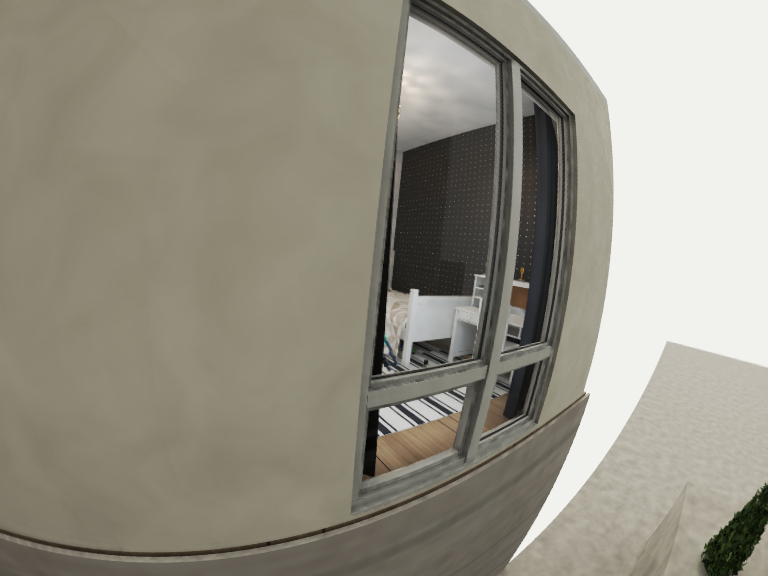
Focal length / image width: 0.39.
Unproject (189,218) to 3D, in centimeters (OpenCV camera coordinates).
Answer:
(-47.7, -17.1, 61.7)

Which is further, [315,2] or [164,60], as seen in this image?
[315,2]

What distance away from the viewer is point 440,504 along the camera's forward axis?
1.33 meters

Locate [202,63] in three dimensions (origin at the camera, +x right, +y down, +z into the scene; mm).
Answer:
(-481, -596, 535)

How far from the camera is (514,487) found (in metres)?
1.88

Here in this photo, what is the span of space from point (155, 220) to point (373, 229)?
0.62 m

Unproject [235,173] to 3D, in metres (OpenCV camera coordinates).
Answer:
(-0.376, -0.290, 0.660)

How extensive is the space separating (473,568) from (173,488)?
312.1 centimetres

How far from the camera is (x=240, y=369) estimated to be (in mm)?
744

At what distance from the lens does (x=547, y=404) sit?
6.271ft

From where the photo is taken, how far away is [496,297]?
137.3 centimetres

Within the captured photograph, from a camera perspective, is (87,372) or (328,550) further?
(328,550)

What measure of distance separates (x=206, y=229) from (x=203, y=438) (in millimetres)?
598

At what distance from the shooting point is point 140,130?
49.6cm

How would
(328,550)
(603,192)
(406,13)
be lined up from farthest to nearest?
(603,192) → (328,550) → (406,13)

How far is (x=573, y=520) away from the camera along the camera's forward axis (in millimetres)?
3700

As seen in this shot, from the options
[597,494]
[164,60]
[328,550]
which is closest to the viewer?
[164,60]

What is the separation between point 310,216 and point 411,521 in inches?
59.57

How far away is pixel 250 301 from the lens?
29.01 inches

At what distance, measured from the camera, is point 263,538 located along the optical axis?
0.83 meters

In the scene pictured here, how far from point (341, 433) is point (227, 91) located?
1115 mm

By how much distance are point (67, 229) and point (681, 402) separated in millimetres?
16193

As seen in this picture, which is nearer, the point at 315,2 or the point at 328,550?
the point at 315,2
